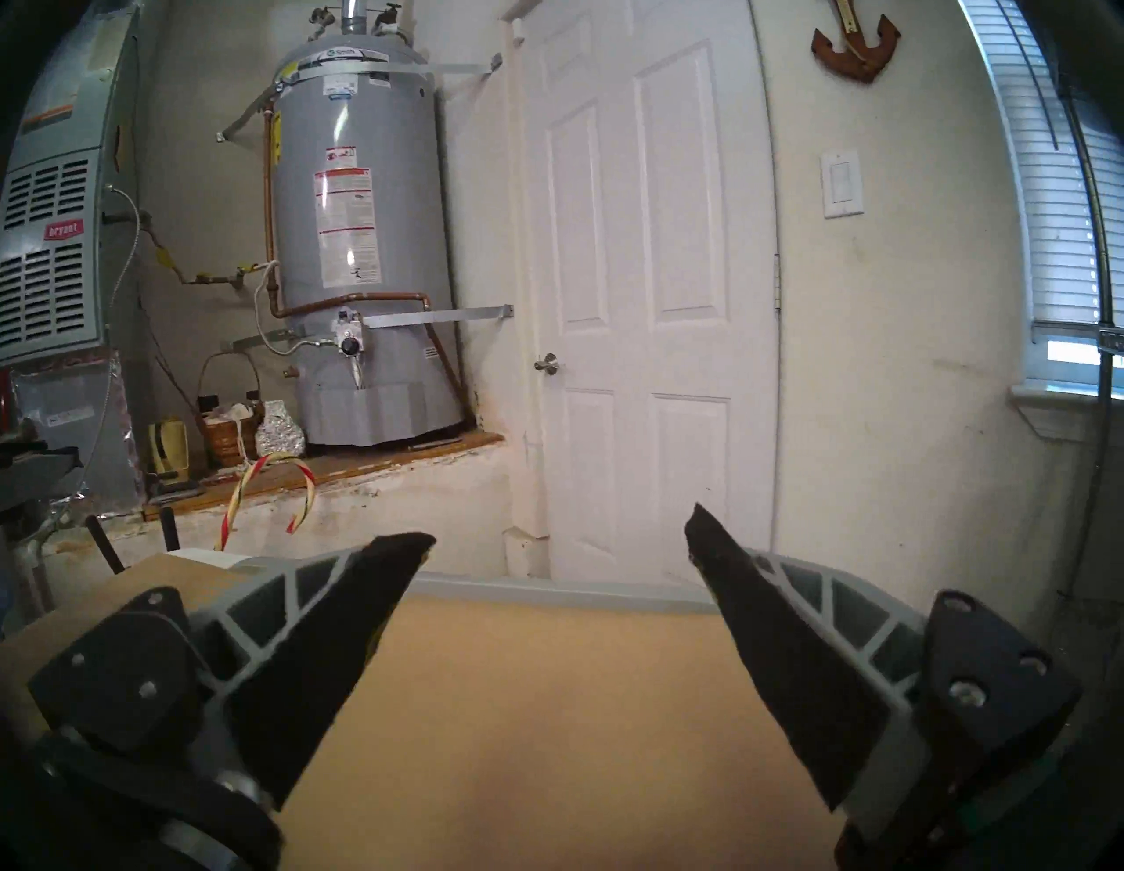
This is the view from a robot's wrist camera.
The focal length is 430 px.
I'm curious how wide the printed label seen at 345,201 is. Answer in a sentence.
Answer: The breadth of the printed label seen at 345,201 is about 0.19 m.
How far from the camera would you say the printed label seen at 345,201 is? Answer in a sentence.
Answer: Relative to the camera, the printed label seen at 345,201 sits at a depth of 1.28 m.
